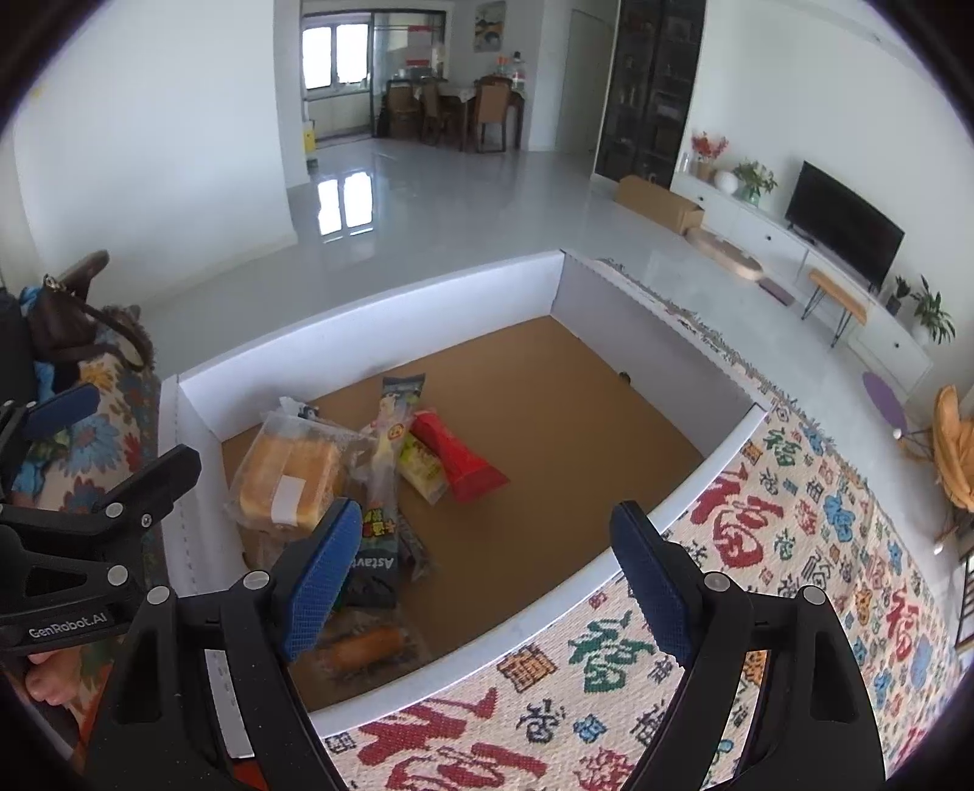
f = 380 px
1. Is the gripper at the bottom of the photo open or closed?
The gripper is open.
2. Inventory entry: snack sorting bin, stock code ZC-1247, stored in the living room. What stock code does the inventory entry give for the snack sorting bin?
The stock code is ZC-1247.
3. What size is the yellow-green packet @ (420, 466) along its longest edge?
5.3 centimeters
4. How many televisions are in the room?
There is one television.
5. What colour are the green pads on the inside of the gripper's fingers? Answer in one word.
Blue
